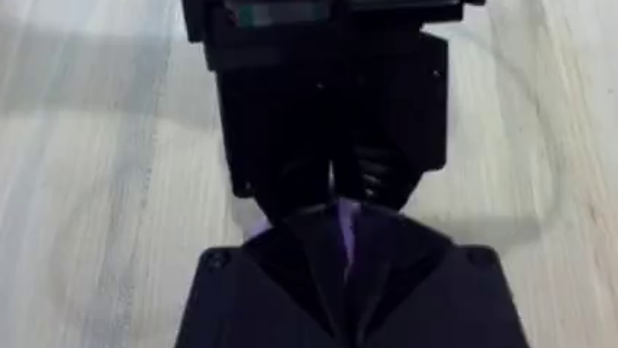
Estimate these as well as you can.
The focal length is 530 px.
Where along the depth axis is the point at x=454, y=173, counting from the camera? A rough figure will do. about 34 cm
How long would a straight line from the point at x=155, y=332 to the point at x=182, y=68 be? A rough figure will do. about 17 cm
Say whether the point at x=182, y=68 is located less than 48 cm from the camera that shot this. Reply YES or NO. YES
